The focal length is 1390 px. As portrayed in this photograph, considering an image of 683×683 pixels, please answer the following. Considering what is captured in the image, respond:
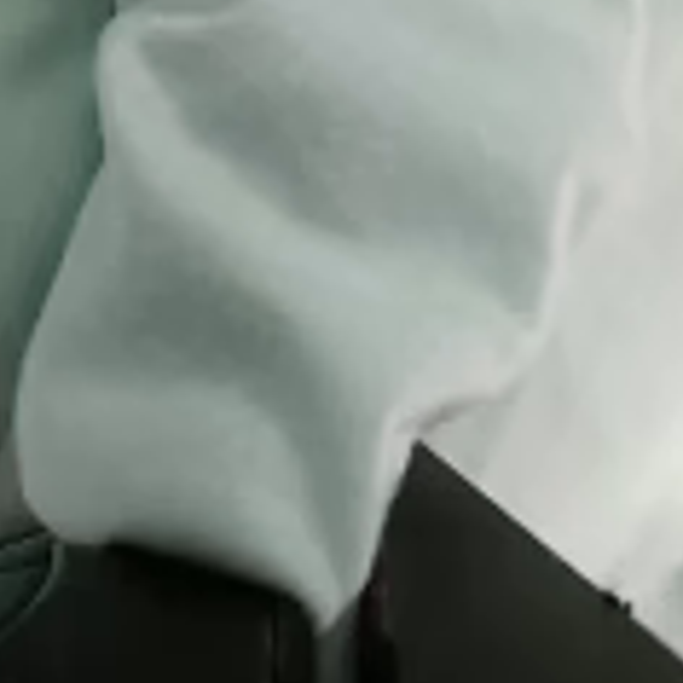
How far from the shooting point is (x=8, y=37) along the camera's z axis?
0.569 feet

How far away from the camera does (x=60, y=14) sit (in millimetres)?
178

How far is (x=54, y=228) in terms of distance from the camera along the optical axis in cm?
19.3

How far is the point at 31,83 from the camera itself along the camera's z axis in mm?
179

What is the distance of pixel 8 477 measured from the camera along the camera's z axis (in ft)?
0.680
